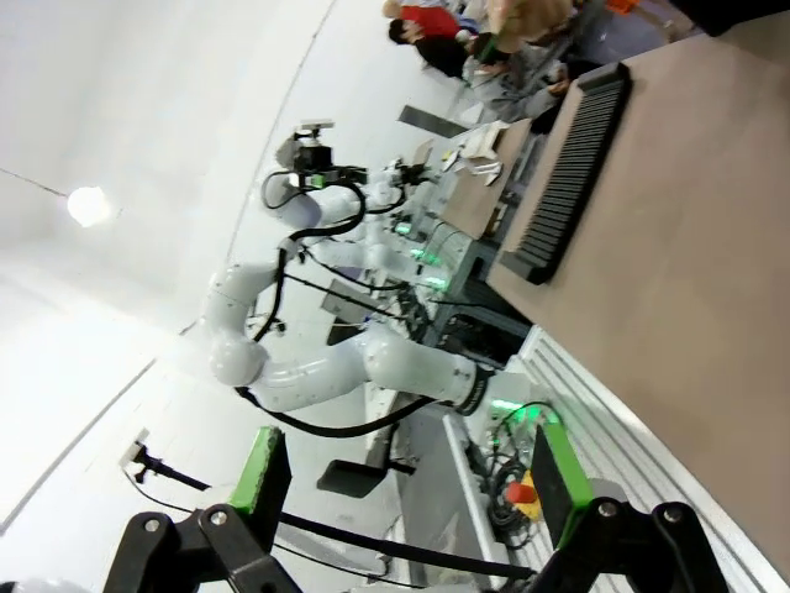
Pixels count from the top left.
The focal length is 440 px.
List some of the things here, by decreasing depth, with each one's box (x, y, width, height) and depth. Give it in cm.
1. ceiling light: [67, 187, 47, 40], 286.6 cm
2. black slotted rack: [501, 63, 131, 221], 82.8 cm
3. red emergency stop button: [505, 482, 33, 22], 72.0 cm

